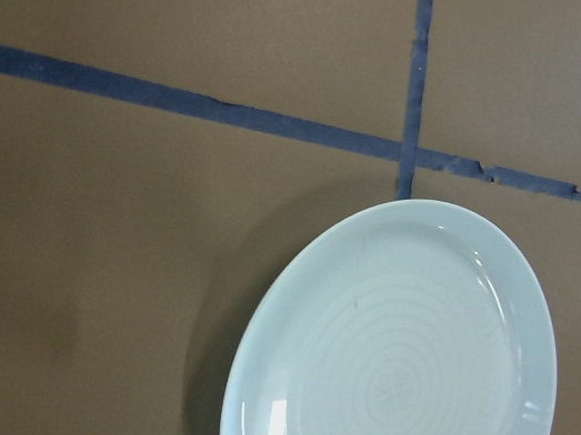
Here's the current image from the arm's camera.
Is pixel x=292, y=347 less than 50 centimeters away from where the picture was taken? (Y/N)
Y
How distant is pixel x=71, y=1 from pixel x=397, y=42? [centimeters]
14.6 centimeters
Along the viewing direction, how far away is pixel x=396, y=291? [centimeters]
24.6 centimeters
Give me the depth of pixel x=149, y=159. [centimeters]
20.1 centimeters
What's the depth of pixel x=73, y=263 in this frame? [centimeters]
19.1 centimeters
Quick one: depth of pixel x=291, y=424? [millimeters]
225 millimeters
